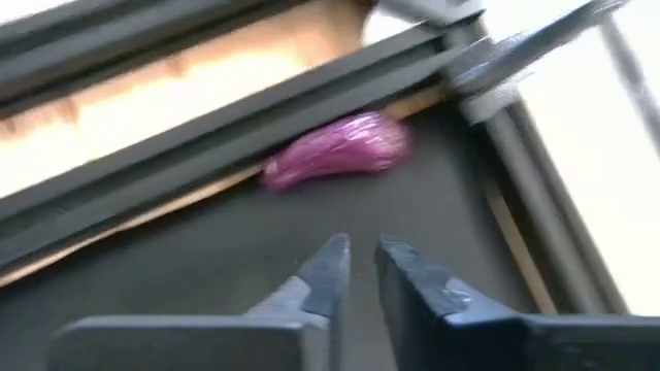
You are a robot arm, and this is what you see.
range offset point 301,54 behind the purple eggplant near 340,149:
0.8 inches
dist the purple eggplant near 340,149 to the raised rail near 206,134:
1.8 inches
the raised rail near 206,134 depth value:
4.4 inches
